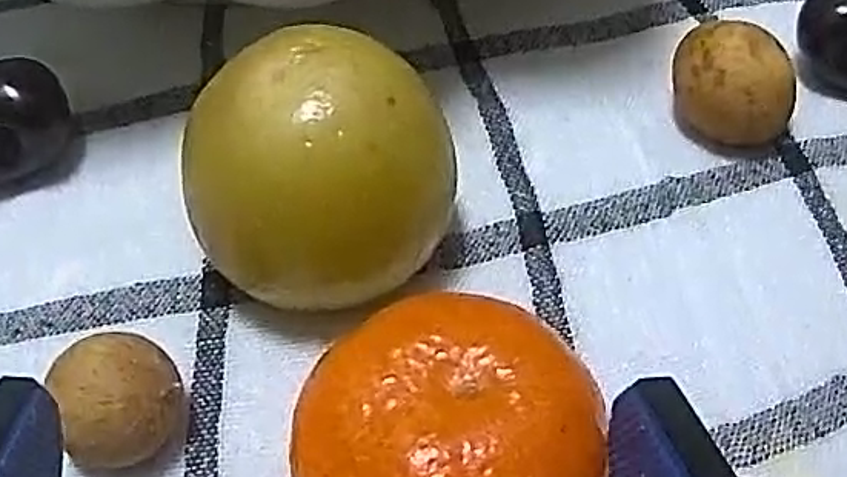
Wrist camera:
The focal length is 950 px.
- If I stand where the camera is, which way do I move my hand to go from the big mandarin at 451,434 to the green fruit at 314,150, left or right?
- left
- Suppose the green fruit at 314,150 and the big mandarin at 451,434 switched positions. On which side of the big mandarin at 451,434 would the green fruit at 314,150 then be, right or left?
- right
